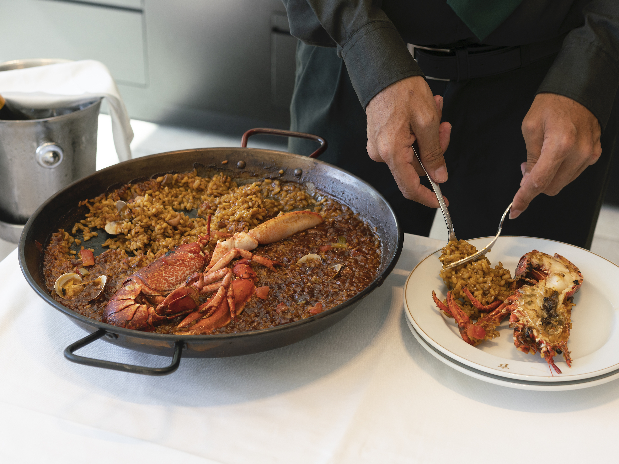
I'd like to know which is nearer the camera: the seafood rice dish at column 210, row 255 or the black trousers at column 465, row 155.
the seafood rice dish
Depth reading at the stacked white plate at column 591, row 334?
~32.8 inches
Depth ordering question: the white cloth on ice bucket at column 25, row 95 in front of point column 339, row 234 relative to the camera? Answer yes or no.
no
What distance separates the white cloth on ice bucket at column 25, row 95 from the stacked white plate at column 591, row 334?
~33.8 inches
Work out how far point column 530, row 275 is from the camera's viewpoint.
~34.6 inches
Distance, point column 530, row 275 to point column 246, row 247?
~12.2 inches
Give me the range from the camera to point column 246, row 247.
~37.3 inches
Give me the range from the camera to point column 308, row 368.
~32.9 inches
